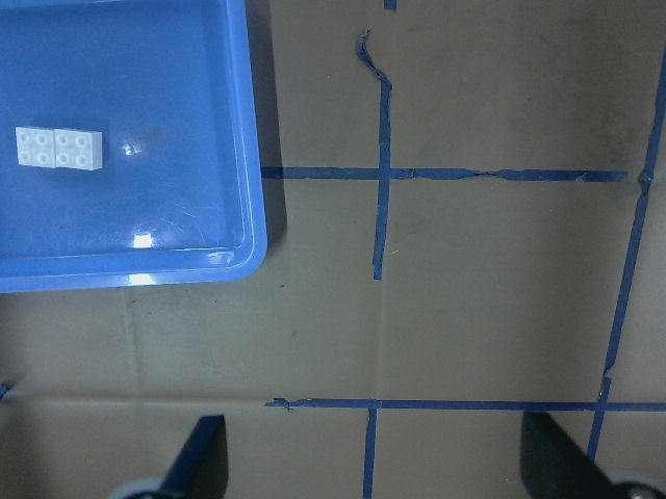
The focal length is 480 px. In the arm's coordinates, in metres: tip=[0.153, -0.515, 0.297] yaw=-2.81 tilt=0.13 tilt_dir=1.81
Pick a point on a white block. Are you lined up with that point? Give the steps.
White block: pixel (35, 150)
Where the gripper would land: (352, 241)
Gap right in the picture: about -0.271 m
Gap up in the picture: about 0.088 m
Picture right, in the arm's axes = (cos(yaw), sin(yaw)) = (cos(-2.81), sin(-2.81)) = (-0.946, -0.326)
Picture up, in the arm's axes = (-sin(yaw), cos(yaw)) = (0.326, -0.946)
Move = gap right * picture right + gap up * picture up = -0.271 * (-0.946, -0.326) + 0.088 * (0.326, -0.946) = (0.285, 0.005) m
Goal = tip + move = (0.153, -0.515) + (0.285, 0.005) = (0.438, -0.510) m
Distance to move = sqrt(0.285^2 + 0.005^2) = 0.285 m
Lined up (within 0.02 m)? 0.285 >= 0.02, so no
